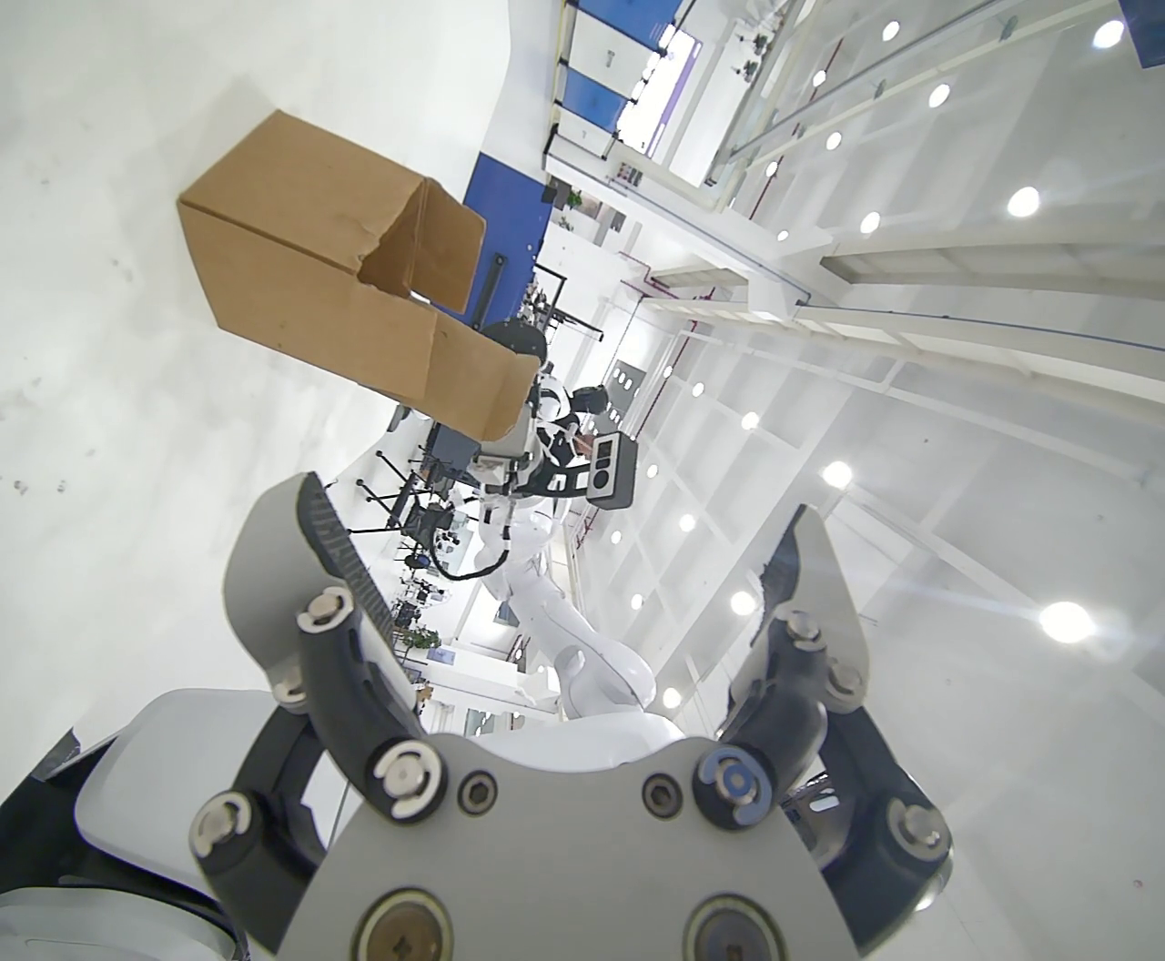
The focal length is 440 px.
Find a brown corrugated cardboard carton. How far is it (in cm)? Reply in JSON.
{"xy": [309, 235], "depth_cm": 18.5}
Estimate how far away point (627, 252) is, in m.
7.213
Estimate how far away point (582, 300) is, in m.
7.339
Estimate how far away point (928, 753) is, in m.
4.125
